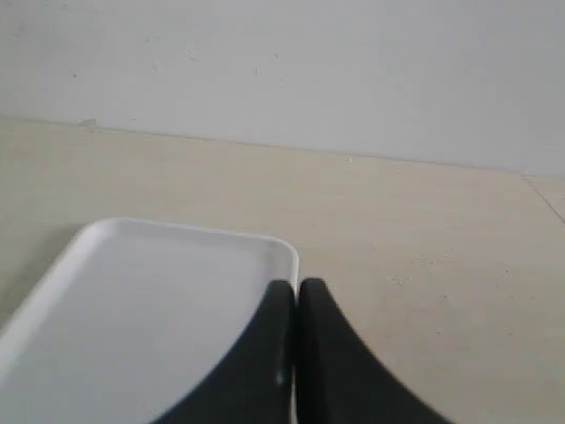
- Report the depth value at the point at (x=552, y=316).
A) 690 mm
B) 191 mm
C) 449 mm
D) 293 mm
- C
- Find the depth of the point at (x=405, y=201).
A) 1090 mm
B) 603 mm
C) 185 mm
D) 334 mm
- B
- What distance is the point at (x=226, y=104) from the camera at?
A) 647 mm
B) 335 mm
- A
